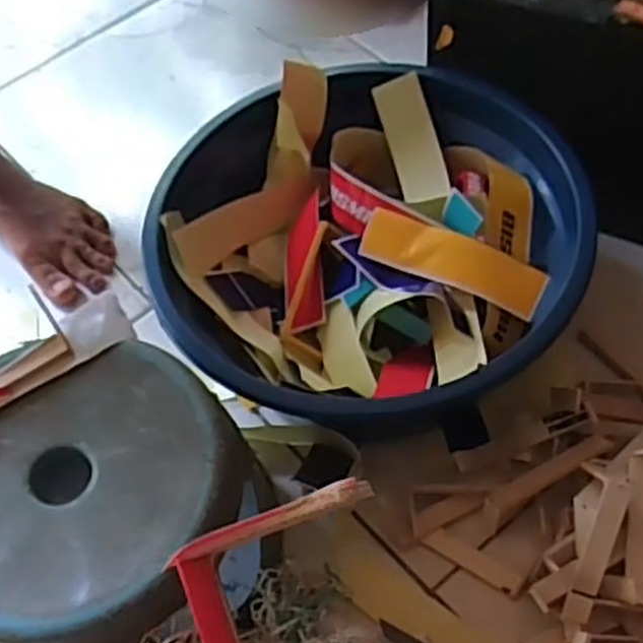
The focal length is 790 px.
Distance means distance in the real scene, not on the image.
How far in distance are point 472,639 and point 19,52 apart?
850 millimetres

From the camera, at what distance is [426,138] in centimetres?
74.7

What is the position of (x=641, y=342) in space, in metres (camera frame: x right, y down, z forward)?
(0.297, 0.021, 0.726)

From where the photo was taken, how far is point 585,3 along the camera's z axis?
67.0 cm

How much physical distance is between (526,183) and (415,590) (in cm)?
34.9

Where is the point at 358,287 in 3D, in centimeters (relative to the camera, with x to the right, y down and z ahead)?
(3.3, -2.5, 69.7)

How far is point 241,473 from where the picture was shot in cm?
55.3

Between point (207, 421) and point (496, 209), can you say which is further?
point (496, 209)

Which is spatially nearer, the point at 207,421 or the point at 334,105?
the point at 207,421

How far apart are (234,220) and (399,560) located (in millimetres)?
338

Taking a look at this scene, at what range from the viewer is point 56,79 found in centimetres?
101.0

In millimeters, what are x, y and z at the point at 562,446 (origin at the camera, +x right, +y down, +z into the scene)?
(203, 105, 646)

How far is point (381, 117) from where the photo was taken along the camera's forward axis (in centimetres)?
75.4

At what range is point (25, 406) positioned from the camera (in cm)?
57.1

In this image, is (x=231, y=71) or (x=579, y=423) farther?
(x=231, y=71)

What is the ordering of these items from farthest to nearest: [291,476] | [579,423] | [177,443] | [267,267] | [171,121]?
1. [171,121]
2. [267,267]
3. [291,476]
4. [579,423]
5. [177,443]

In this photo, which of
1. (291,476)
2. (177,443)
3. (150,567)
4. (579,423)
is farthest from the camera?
(291,476)

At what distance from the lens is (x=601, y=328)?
731 millimetres

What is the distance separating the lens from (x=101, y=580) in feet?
1.590

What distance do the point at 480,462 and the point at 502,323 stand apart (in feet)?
0.382

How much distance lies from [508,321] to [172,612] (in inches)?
13.80

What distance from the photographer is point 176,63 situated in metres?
1.017

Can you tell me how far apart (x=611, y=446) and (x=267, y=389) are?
0.278 m
